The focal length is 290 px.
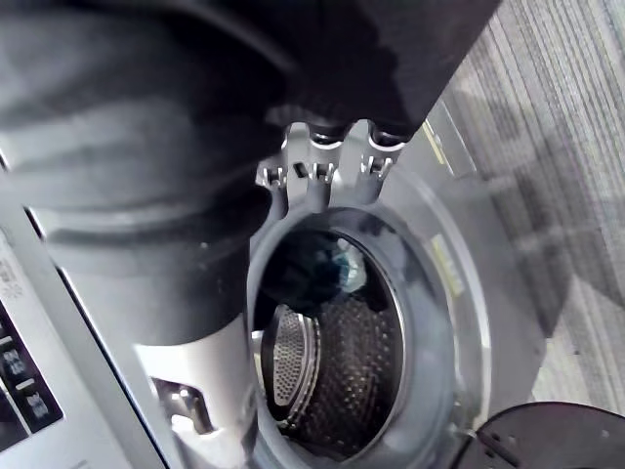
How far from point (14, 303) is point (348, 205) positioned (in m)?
0.33

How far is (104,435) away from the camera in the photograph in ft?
0.68

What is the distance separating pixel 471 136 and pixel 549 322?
0.39m

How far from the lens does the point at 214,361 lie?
0.06 metres

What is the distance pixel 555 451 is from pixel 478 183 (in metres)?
0.41

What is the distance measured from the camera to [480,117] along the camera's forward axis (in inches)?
20.92

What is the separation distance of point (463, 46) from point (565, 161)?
0.57 metres

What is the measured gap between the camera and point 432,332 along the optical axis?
16.56 inches

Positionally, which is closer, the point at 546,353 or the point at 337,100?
the point at 337,100

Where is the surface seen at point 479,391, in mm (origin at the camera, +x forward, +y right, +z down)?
(410, 246, 202)

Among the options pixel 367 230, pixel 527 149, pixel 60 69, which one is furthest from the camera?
pixel 527 149

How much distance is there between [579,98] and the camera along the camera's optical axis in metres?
0.43

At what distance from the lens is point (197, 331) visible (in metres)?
0.06

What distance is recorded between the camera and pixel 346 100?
0.07m

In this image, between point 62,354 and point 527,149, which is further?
point 527,149

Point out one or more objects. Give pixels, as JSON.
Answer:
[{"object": "clothes", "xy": [327, 275]}, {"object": "drum", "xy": [337, 375]}]

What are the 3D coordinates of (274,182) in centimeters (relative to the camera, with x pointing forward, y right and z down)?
(15.1, -1.5, -3.3)

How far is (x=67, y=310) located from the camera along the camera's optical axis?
0.21 m
